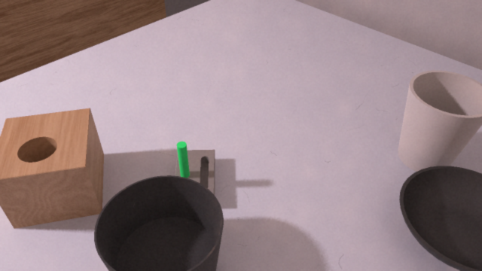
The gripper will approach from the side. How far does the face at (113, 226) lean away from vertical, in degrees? 6
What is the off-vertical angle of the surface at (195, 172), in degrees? 90
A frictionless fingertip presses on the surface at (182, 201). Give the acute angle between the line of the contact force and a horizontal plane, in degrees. 7
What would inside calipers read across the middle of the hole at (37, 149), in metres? 0.03
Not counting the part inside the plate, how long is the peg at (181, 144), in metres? 0.04
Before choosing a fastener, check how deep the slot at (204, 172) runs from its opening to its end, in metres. 0.01
